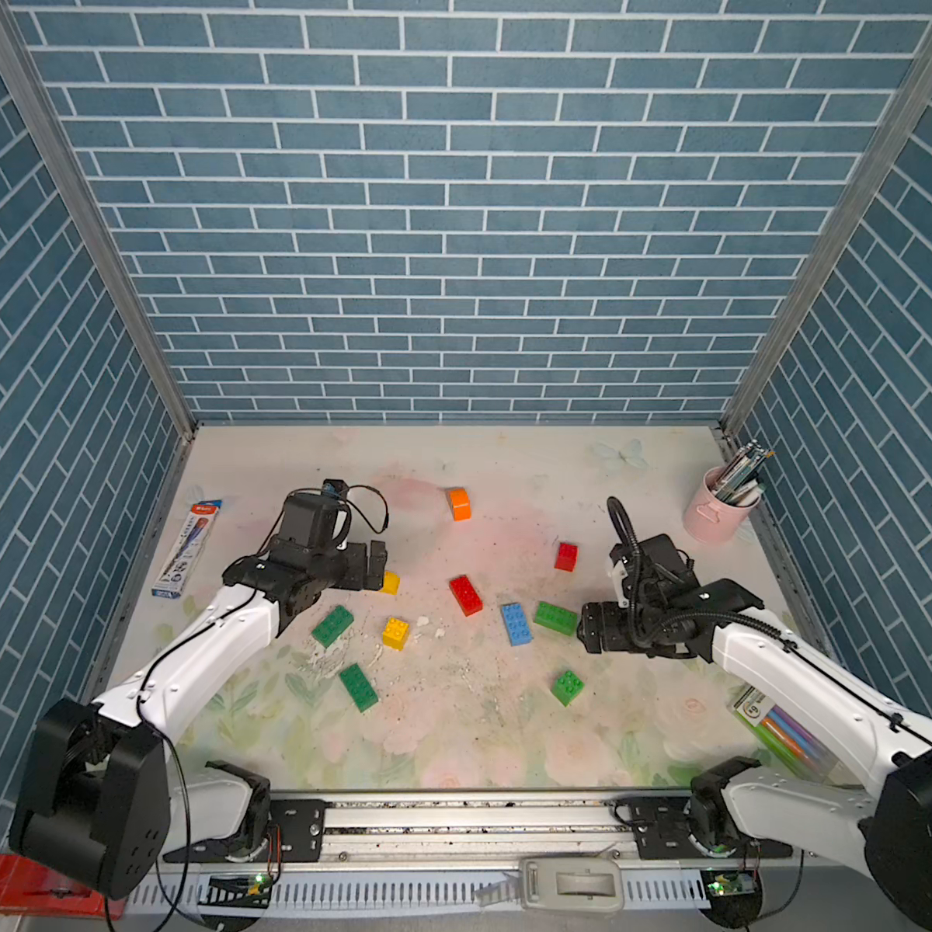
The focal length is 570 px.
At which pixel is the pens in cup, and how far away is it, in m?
(739, 482), 0.982 m
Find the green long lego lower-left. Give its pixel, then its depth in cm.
(354, 679), 87.2 cm
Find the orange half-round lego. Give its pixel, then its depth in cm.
(457, 497), 110.2 cm
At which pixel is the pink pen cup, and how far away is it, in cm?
(707, 517), 100.1 cm
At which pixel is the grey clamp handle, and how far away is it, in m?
(565, 883), 0.695 m
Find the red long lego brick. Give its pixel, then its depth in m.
(469, 600), 0.962 m
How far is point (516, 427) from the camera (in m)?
1.254
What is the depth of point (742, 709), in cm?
84.5
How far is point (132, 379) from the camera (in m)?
1.071
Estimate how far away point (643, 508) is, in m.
1.105
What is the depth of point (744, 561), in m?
1.042
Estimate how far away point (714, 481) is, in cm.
101.3
